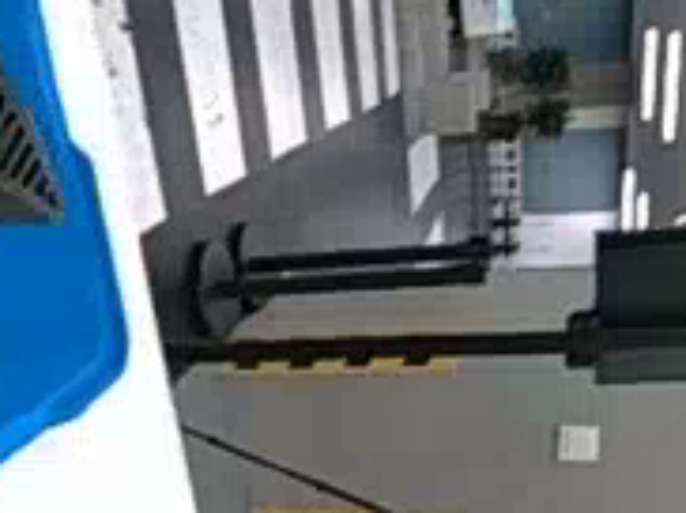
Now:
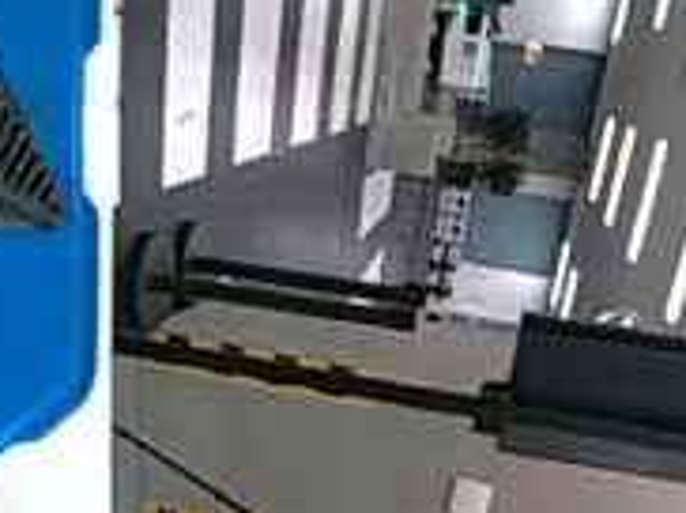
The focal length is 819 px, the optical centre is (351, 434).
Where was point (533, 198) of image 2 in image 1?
[584, 133]
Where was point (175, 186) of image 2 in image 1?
[218, 192]
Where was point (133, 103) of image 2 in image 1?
[161, 113]
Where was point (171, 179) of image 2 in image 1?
[213, 185]
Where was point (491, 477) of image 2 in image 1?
[596, 415]
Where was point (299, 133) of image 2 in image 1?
[332, 116]
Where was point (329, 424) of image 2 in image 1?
[419, 395]
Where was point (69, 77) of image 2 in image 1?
[21, 7]
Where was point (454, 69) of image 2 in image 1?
[476, 20]
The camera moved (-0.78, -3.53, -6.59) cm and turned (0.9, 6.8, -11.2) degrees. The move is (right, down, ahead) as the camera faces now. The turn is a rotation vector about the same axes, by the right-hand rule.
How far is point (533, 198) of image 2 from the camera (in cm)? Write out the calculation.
Match in image 1: (584, 133)
Lens distortion: small
Without the rotation = (584, 133) rotated by (-0.9, -6.8, 11.2) degrees = (532, 196)
Disparity in y = 196 - 198 = -2 px, too small to triangulate
Depth by eye: about 951.1 cm
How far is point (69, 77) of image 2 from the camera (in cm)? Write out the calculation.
Match in image 1: (21, 7)
Lens distortion: small
Without the rotation = (21, 7) rotated by (-0.9, -6.8, 11.2) degrees = (0, -66)
Disparity in y = -66 - 77 = -143 px
Pixels from centre = -66 - 434 = -500 px
Depth = (focal length * move down - pixels from centre * move ahead) / disparity = (819 * (-3.53) - (-500) * (-6.59)) / (-143) = (-2891.07 - 3295) / (-143) = -6186.07 / (-143) = 43.3 cm
